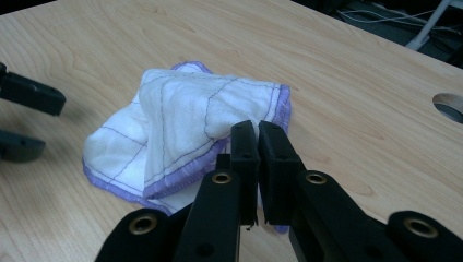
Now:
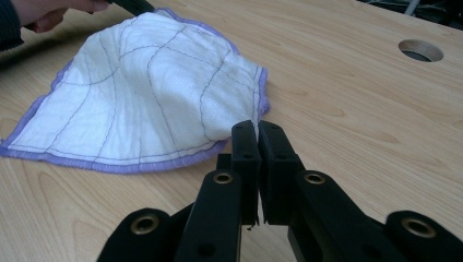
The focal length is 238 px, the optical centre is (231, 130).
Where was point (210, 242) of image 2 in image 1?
on the gripper
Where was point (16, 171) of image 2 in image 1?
out of view
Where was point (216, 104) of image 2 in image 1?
moved
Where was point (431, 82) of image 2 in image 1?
out of view
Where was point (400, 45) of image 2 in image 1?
[434, 99]
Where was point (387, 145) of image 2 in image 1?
hidden
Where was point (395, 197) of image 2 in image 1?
out of view
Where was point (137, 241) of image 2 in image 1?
on the gripper
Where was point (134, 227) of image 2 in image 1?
on the gripper
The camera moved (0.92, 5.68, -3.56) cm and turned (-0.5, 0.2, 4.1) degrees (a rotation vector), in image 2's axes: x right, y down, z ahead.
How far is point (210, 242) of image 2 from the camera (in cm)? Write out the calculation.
In image 1: it moves with the camera, so can't triangulate
Depth by eye ≈ 5.0 cm
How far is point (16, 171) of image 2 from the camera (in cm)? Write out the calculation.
In image 1: out of view, so can't triangulate
Depth by eye ≈ 19.4 cm
